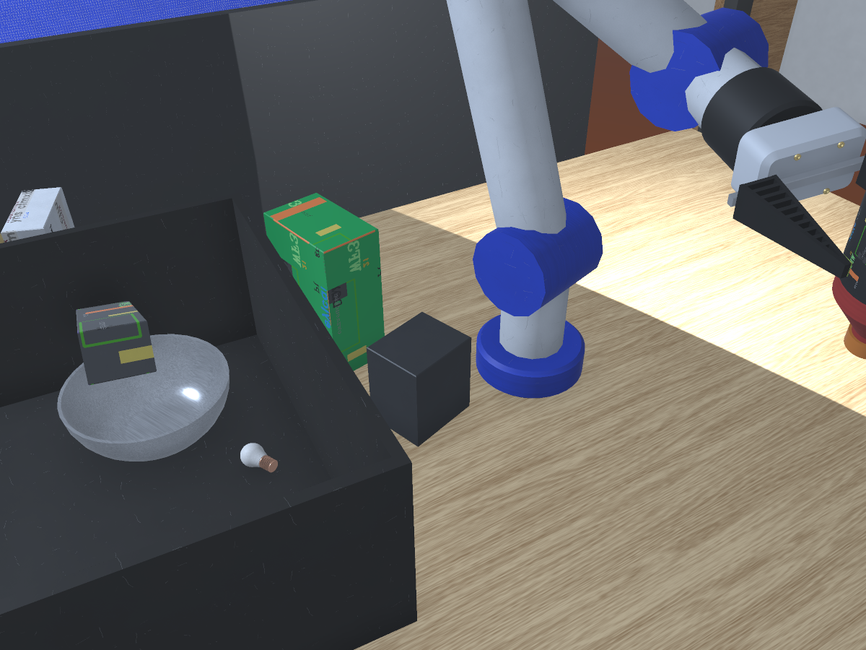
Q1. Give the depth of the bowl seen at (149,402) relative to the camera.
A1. 0.751 metres or so.

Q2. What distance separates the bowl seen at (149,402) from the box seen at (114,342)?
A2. Looks like 0.207 metres.

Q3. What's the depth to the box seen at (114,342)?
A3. About 0.559 metres.

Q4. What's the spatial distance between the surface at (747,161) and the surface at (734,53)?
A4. Close to 0.122 metres.

